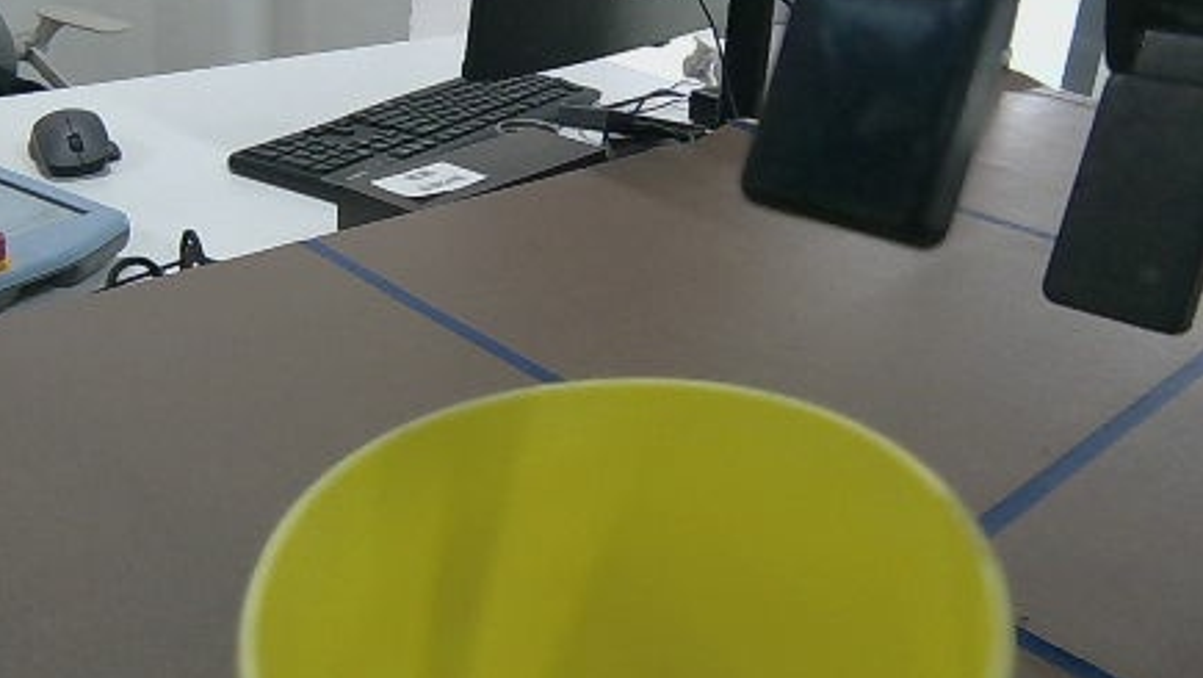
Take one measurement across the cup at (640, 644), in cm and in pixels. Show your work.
Actual size ≈ 7.2 cm
Edge pixels: (239, 644), (1013, 644)
Size in the image = 1013 − 239 = 774 px
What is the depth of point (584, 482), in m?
0.155
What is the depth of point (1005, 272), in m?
0.770
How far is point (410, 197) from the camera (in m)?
0.919
